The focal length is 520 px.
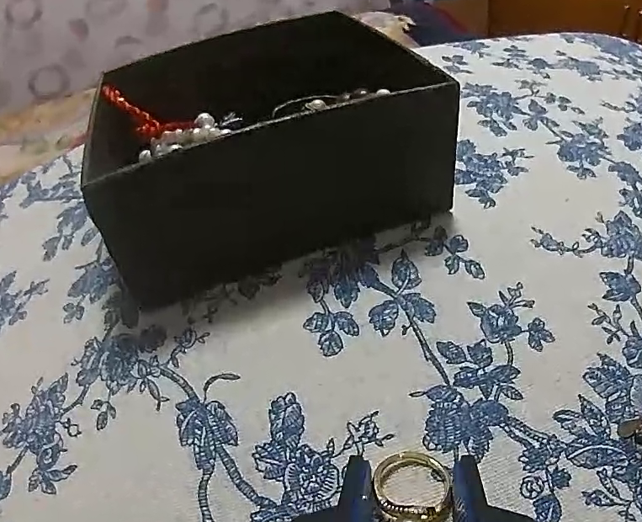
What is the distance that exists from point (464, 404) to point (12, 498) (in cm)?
14.8

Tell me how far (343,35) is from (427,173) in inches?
4.50

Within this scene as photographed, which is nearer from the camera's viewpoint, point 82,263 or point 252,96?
point 82,263

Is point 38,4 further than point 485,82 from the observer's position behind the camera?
Yes

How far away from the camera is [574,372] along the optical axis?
5.54 inches

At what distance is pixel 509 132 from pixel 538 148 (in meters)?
0.020

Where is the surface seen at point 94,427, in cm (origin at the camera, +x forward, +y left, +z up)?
(15.1, 7.5, -5.0)

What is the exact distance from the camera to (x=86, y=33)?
67.18 inches

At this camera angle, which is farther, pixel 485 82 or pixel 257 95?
pixel 485 82

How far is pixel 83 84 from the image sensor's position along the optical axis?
5.959 feet

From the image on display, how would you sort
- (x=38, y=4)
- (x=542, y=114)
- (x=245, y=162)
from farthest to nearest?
(x=38, y=4) > (x=542, y=114) > (x=245, y=162)

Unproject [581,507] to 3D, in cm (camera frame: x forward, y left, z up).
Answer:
(10.9, -6.6, -6.2)

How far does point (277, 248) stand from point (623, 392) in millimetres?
127

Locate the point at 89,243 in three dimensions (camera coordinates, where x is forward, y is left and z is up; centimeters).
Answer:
(22.8, 10.9, 1.1)

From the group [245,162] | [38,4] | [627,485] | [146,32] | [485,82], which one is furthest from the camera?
[146,32]

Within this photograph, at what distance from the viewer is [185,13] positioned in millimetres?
1829

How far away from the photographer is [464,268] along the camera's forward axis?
0.590ft

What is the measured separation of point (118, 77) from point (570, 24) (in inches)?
63.66

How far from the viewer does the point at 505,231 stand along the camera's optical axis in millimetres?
193

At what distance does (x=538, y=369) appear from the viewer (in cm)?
14.4

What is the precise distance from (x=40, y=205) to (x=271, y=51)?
15.2 cm

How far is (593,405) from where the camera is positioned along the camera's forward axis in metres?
0.131

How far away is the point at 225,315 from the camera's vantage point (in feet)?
0.586
